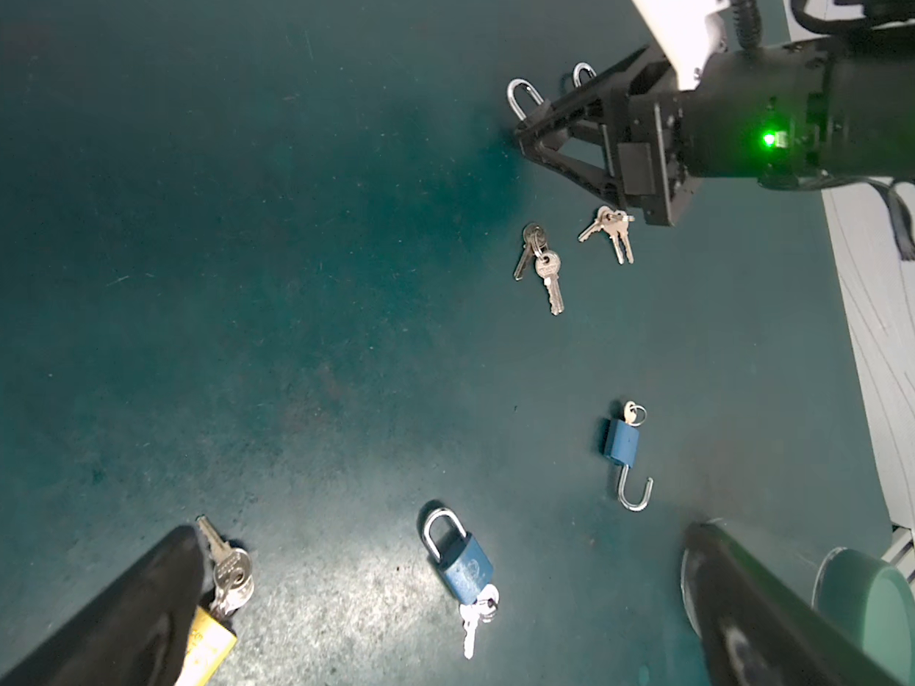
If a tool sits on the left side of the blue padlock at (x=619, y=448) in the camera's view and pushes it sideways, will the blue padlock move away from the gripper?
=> Yes
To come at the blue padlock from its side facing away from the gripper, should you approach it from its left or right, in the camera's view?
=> Right
